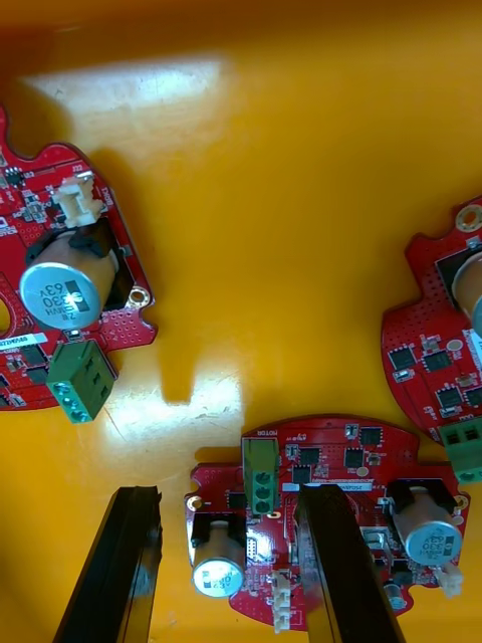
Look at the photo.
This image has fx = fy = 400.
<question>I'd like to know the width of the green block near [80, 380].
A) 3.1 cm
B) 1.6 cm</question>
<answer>B</answer>
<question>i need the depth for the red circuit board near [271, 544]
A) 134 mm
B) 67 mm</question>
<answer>A</answer>
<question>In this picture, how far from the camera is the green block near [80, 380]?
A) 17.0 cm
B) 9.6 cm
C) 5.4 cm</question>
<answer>B</answer>
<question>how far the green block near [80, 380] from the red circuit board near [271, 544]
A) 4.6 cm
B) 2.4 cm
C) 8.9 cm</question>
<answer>C</answer>
